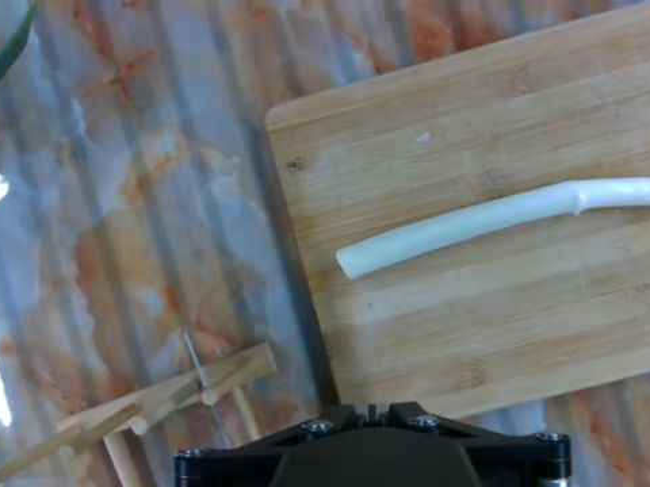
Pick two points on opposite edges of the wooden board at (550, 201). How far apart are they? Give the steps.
Physical size: about 23.6 cm
Opposite edges: (510, 40), (596, 382)
Size in the image = sqrt((596 - 510)^2 + (382 - 40)^2) = 353 px
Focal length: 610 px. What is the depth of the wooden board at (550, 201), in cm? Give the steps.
Distance = focal length * physical size / size in the image = 610 * 23.6 / 353 = 40.8 cm
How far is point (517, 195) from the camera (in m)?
0.396
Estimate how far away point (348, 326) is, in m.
0.418
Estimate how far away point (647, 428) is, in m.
0.427
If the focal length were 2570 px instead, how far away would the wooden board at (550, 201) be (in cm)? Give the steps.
Distance = focal length * physical size / size in the image = 2570 * 23.6 / 353 = 171.8 cm
